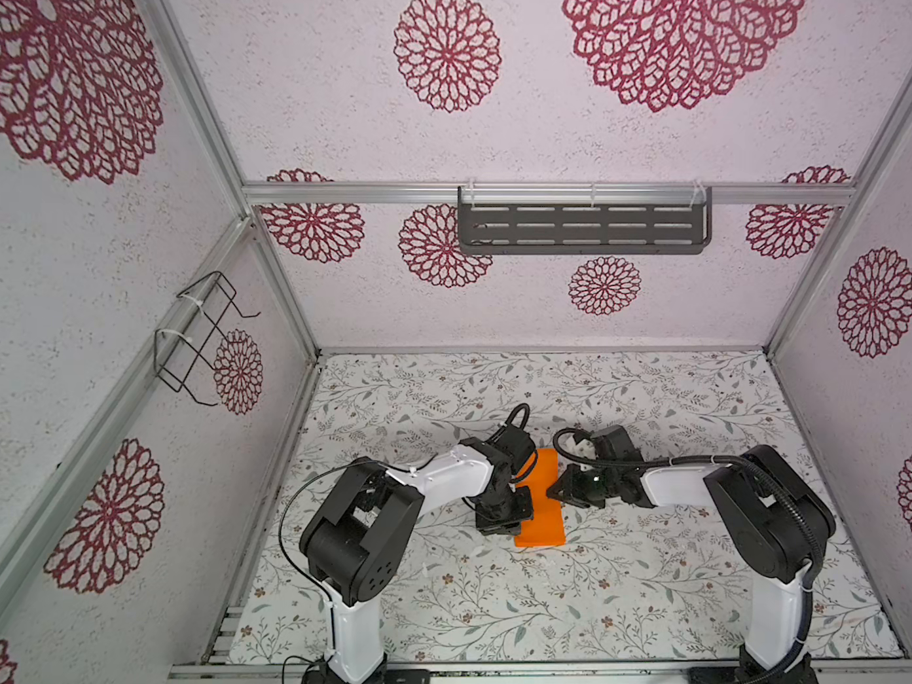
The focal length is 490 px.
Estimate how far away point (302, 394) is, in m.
1.21
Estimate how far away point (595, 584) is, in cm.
86.8
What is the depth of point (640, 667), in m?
0.79
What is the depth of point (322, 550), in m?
0.51
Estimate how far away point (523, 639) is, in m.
0.81
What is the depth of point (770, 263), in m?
1.10
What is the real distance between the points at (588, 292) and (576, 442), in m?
0.41
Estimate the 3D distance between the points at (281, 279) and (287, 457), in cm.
39.7
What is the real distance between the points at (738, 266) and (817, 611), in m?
0.72
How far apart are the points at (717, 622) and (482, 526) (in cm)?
43.1
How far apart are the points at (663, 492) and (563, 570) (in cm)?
27.9
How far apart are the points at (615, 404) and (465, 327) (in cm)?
42.3
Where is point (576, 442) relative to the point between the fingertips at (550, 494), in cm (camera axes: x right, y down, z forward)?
4.8, -10.8, -2.9
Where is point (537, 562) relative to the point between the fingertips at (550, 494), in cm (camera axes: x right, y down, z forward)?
-3.0, 10.7, -8.9
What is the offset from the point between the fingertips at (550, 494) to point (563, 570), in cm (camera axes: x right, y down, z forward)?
1.7, 11.8, -9.8
